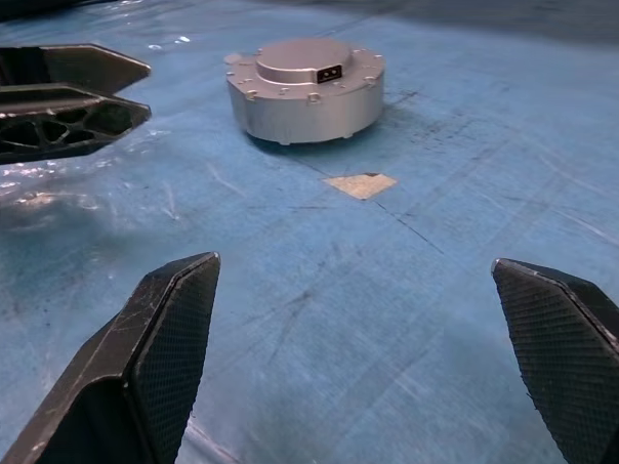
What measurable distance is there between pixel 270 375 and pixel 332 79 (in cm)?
16.6

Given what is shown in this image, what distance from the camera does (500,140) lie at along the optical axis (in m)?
0.229

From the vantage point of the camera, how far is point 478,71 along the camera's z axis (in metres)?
0.310

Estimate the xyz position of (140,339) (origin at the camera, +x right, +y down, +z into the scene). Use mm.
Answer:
(-27, 17, 64)

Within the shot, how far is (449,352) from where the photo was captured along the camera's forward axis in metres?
0.130

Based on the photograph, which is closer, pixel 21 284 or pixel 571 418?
pixel 571 418

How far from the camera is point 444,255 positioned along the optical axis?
0.537 ft

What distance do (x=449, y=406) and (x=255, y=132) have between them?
7.02 inches

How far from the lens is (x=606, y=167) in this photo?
0.201 m

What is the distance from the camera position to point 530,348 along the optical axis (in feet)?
0.280

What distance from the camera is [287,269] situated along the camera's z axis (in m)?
0.165

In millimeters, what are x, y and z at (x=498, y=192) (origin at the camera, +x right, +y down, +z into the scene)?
(91, -19, 193)

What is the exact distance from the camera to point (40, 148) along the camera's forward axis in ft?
0.518

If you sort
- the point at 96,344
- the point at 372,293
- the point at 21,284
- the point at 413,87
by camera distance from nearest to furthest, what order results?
the point at 96,344
the point at 372,293
the point at 21,284
the point at 413,87

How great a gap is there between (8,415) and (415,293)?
0.466 ft

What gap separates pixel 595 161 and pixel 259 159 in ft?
0.584

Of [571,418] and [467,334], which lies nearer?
[571,418]

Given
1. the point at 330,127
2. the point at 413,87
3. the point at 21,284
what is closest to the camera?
the point at 21,284

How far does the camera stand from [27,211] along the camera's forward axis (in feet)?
0.702

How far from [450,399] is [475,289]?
0.045 m

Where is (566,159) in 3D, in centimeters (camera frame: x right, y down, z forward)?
(13.4, -3.8, 20.9)

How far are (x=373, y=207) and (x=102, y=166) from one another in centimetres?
16.6
